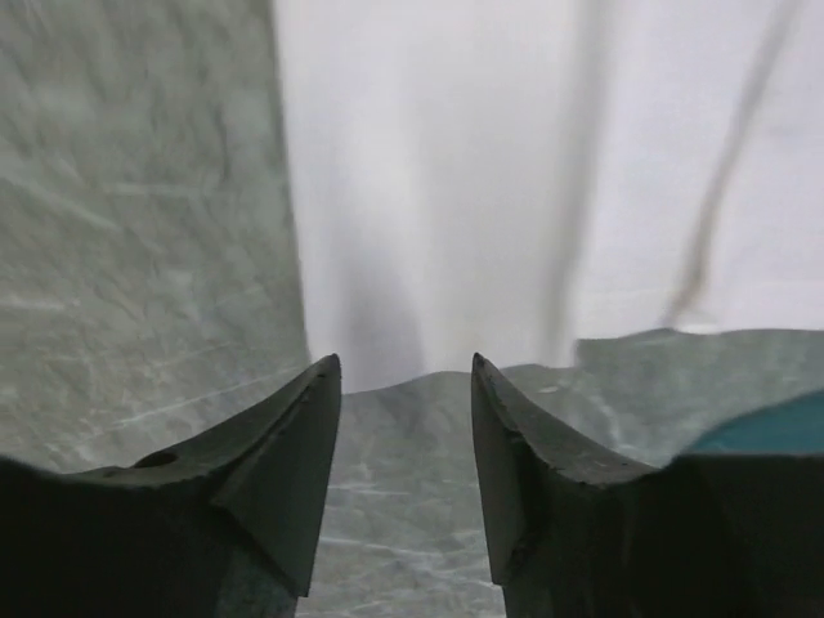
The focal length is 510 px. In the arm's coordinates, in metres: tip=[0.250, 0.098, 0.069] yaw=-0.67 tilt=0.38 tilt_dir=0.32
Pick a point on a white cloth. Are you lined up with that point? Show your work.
White cloth: at (531, 177)
Spot straight below the gripper: (374, 263)
Error right in the image ~ 0.064 m
Error up in the image ~ 0.032 m
Image right, in the arm's axes = (cos(yaw), sin(yaw)) = (cos(-0.67), sin(-0.67)) = (0.784, -0.621)
Image up, in the arm's axes = (-sin(yaw), cos(yaw)) = (0.621, 0.784)
Move = error right * image right + error up * image up = 0.064 * (0.784, -0.621) + 0.032 * (0.621, 0.784) = (0.070, -0.015) m
Goal = tip + move = (0.250, 0.098) + (0.070, -0.015) = (0.320, 0.083) m
Length of the move = sqrt(0.070**2 + (-0.015)**2) = 0.072 m
Lined up (within 0.02 m)? 0.072 >= 0.02, so no
